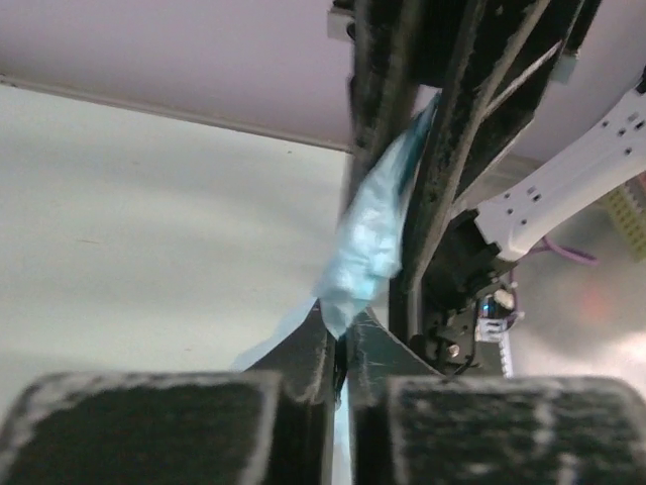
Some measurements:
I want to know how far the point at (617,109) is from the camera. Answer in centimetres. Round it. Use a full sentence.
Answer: Along the camera's viewing axis, the point at (617,109) is 38cm out.
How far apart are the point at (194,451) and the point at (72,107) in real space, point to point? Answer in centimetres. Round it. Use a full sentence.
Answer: The vector from the point at (194,451) to the point at (72,107) has a length of 78cm.
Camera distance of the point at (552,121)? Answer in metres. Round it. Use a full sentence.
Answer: Measured from the camera, the point at (552,121) is 0.71m away.
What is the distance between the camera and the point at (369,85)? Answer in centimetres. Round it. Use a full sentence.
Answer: The point at (369,85) has a depth from the camera of 9cm.
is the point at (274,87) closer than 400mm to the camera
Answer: no
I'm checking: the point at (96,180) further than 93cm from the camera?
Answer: no
